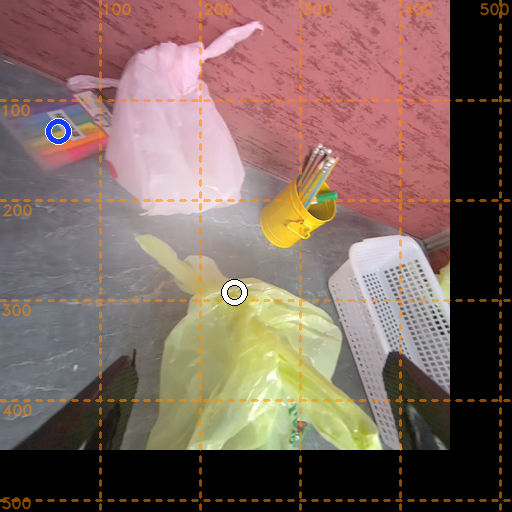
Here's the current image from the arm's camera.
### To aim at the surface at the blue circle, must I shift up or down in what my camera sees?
Up.

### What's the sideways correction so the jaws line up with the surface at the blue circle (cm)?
Left 28.0 cm.

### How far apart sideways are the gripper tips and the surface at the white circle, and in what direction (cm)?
Left 2.5 cm.

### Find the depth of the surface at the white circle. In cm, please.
24.7 cm.

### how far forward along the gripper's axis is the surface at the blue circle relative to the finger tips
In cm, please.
30.5 cm.

